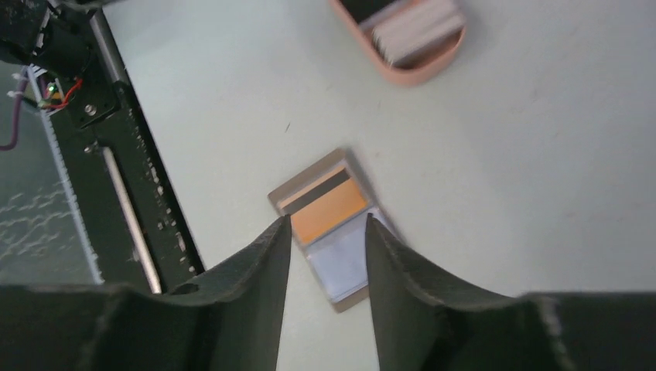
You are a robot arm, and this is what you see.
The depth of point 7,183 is forty-seven centimetres.
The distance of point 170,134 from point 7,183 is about twenty-five centimetres.
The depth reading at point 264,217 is forty centimetres.
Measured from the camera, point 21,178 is forty-six centimetres away.
